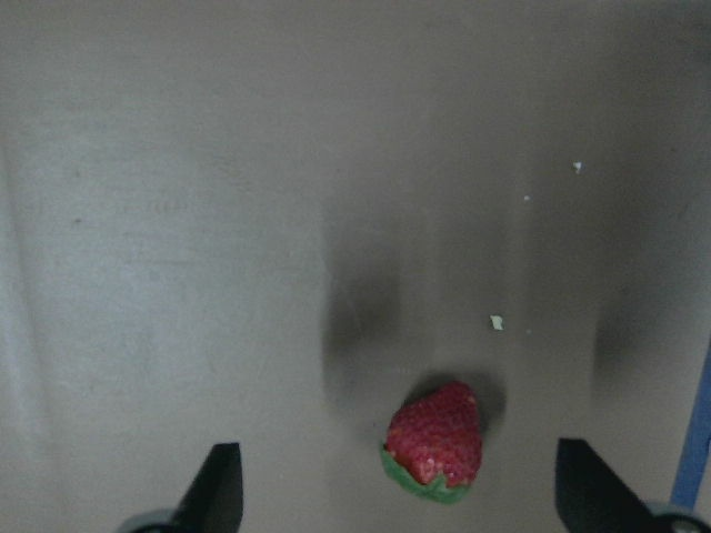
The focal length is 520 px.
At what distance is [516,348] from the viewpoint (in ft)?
0.573

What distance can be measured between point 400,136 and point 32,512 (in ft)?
0.645

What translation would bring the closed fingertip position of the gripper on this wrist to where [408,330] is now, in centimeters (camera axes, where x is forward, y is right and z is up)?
(1.3, 0.5, 3.7)

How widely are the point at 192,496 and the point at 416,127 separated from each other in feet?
0.375

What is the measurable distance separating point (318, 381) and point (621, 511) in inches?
3.90

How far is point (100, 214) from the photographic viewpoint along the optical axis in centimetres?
16.2

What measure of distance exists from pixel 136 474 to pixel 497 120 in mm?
177

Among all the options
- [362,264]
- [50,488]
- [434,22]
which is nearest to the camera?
[434,22]

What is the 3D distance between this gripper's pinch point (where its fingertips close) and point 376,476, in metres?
0.037

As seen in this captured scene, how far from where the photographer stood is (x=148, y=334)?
0.572 feet

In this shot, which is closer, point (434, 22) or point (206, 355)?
point (434, 22)

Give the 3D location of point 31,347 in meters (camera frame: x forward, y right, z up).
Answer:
(0.176, -0.111, -0.027)

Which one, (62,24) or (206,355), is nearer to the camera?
(62,24)

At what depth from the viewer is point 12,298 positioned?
0.171m

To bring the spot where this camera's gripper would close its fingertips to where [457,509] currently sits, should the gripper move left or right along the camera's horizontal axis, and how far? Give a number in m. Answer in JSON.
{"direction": "right", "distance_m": 0.026}

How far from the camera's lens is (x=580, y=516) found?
13.0 centimetres

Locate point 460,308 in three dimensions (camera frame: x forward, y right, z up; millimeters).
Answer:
(170, 34, -13)

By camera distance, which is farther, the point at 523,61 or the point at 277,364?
the point at 277,364

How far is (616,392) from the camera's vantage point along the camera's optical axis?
0.179 m

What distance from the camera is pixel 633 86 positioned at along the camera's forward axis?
14.9cm

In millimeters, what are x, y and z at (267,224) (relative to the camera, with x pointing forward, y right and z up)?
(162, -28, 14)

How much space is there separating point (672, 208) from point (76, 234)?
0.188 meters

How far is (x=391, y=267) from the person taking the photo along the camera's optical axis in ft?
0.546

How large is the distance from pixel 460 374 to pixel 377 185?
71 millimetres

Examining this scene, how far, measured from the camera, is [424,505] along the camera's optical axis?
19.5 centimetres

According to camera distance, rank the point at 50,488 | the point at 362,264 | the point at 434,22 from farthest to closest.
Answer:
the point at 50,488, the point at 362,264, the point at 434,22

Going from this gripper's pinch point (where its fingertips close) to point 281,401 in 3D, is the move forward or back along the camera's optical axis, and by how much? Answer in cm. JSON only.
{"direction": "forward", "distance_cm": 2.1}
